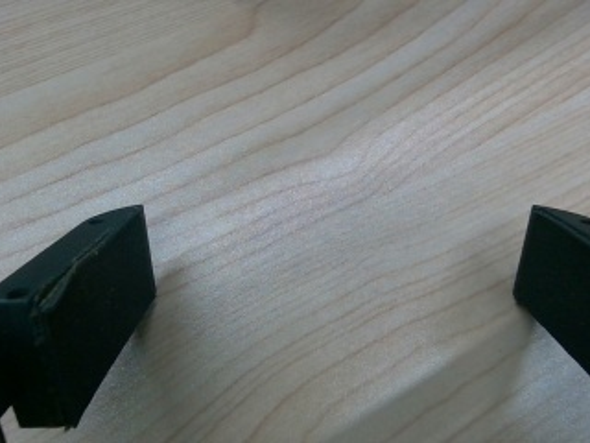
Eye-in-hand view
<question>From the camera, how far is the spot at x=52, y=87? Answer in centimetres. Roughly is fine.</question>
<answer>16 cm</answer>
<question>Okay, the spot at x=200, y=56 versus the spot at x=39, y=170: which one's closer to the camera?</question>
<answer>the spot at x=39, y=170</answer>
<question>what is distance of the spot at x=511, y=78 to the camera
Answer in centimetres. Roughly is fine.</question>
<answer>17 cm</answer>
